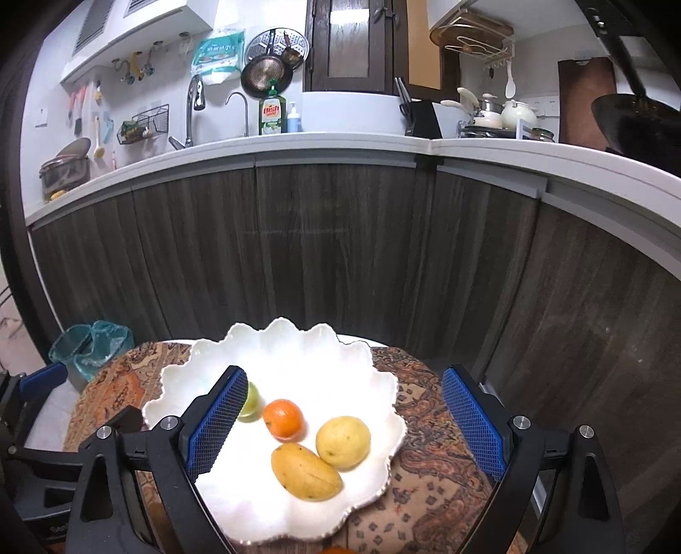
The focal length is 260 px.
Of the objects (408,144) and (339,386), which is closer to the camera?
(339,386)

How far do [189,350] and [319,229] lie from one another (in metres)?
0.425

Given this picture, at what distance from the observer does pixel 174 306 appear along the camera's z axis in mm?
732

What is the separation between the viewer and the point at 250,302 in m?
0.747

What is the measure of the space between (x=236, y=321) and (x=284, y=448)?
0.624m

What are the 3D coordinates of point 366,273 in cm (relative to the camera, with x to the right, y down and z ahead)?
(6.0, -5.4, 72.8)

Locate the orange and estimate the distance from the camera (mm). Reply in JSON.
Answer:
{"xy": [284, 419], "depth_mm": 241}

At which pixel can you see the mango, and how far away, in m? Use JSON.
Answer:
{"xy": [307, 471], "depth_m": 0.200}

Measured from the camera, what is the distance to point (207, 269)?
68.1 centimetres

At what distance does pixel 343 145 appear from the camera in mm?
536

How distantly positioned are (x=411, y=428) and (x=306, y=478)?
0.147 meters

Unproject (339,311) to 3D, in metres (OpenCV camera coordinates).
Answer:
(-0.017, 0.055, 0.785)

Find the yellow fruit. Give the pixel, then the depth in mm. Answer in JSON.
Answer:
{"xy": [344, 442], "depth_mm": 214}

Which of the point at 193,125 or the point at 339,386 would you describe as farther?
the point at 193,125

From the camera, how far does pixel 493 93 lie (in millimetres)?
761

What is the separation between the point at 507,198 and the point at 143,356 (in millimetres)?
651

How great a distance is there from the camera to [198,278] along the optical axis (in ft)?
2.272

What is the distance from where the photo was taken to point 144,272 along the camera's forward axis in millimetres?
660

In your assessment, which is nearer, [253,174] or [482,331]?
[482,331]

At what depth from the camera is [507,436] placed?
0.197 feet
